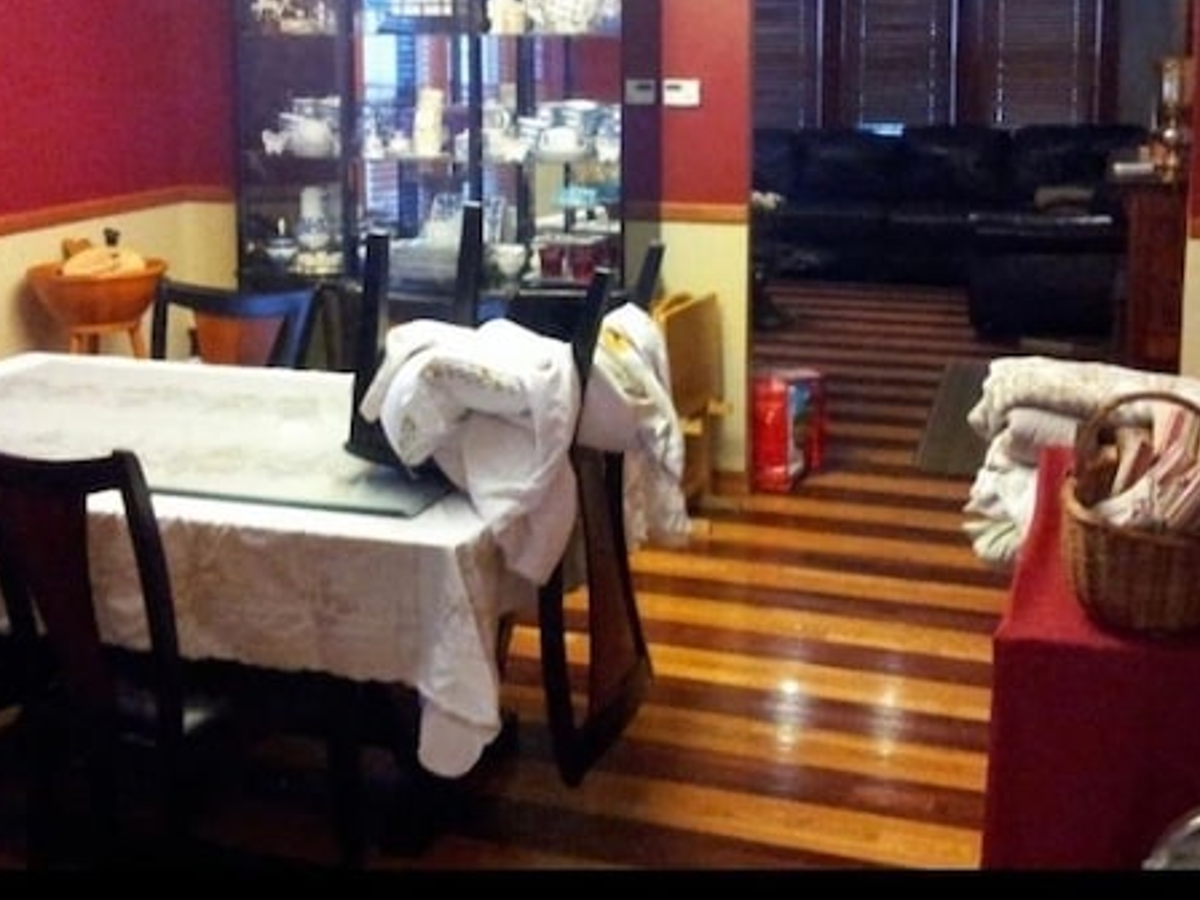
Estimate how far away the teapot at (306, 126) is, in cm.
539.5
